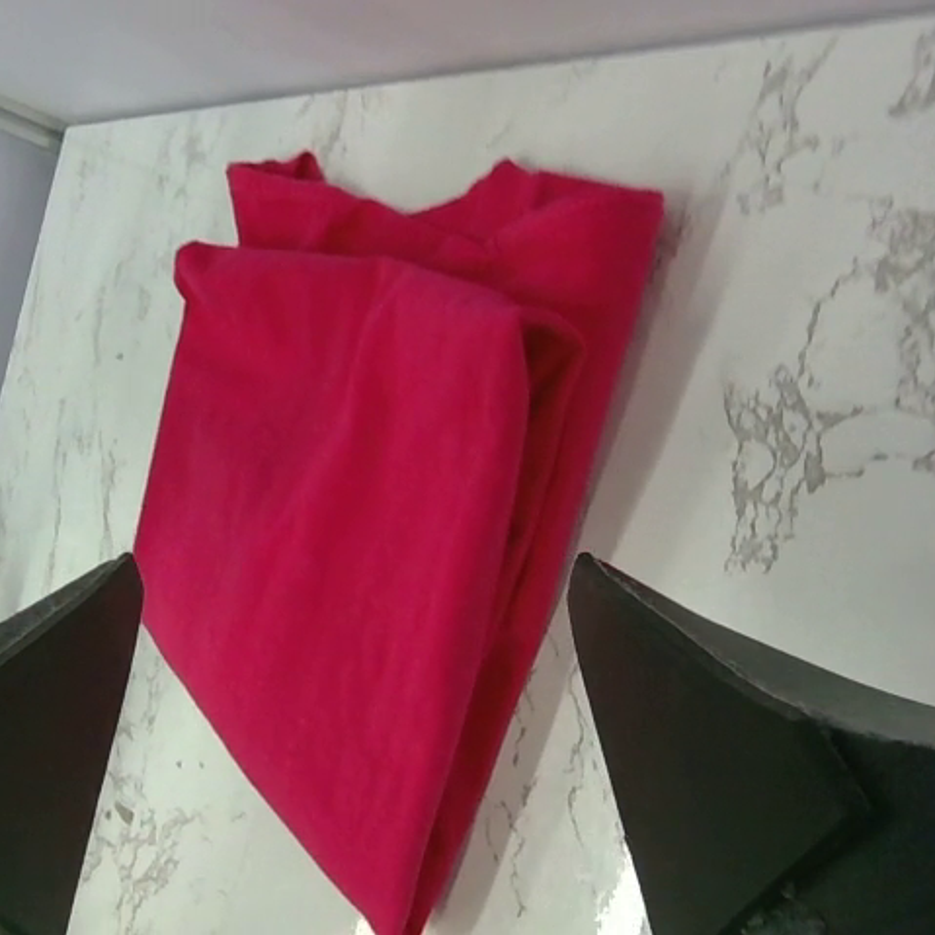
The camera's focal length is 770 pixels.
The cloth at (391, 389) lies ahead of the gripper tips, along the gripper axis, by ten centimetres.
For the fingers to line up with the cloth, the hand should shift one centimetre right.
